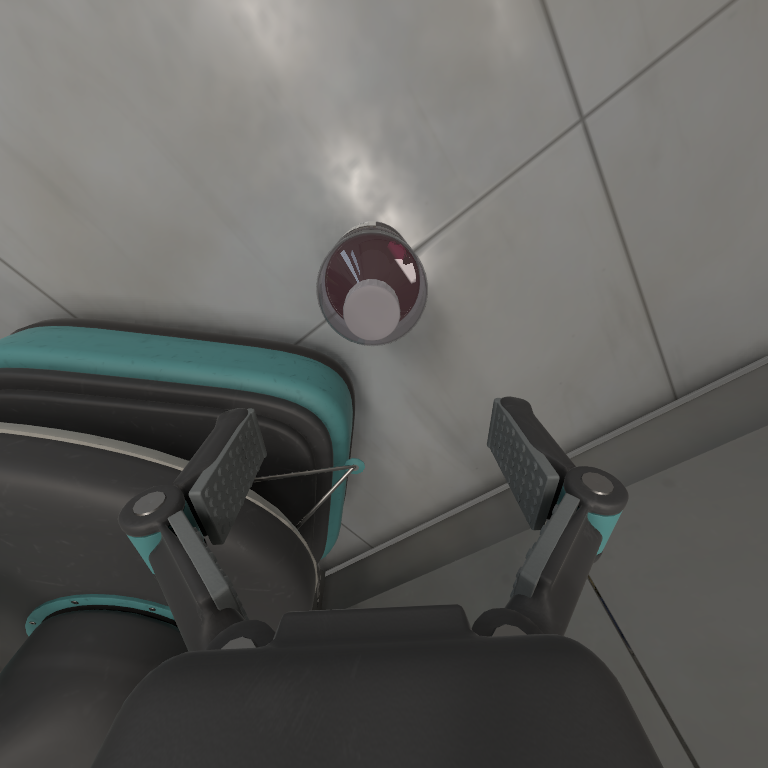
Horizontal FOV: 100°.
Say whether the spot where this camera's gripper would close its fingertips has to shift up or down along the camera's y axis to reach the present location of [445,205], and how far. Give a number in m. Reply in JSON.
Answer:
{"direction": "up", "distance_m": 0.258}

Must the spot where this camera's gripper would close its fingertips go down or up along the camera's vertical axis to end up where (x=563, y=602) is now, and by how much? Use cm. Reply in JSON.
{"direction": "down", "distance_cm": 3.0}

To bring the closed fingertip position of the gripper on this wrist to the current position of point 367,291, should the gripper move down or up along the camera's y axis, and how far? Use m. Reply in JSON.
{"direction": "up", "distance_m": 0.086}

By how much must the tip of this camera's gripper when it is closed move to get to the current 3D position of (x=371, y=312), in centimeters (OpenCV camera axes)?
(-0.6, -7.3, 10.9)

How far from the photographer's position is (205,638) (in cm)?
6.5

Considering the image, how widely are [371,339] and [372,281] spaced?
45mm

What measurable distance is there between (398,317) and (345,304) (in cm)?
4.2

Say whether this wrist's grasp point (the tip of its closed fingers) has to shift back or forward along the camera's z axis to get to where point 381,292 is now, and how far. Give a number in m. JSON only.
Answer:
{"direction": "forward", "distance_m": 0.102}

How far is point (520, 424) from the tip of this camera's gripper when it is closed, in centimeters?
5.7

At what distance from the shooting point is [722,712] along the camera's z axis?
0.991 feet

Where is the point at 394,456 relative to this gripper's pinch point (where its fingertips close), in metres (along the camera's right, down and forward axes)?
(0.025, 0.130, 0.513)

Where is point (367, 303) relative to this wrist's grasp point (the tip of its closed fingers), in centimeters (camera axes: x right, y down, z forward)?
(-0.9, -7.9, 10.6)

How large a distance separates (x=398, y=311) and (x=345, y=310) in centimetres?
4.1

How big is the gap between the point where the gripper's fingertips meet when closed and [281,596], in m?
0.259

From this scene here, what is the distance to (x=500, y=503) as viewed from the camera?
672mm

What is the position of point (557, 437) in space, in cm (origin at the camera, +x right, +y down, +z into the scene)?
(34.6, 10.7, 63.4)

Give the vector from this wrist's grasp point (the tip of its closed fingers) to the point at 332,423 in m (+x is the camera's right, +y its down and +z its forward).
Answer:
(-0.066, 0.036, 0.297)

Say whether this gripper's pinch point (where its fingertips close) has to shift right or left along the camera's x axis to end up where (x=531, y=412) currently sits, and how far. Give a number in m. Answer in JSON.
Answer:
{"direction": "right", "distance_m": 0.059}

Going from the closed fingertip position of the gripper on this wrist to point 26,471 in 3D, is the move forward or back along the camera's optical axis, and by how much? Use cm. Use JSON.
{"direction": "forward", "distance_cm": 9.1}

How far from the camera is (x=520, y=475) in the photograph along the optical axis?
10.9 centimetres
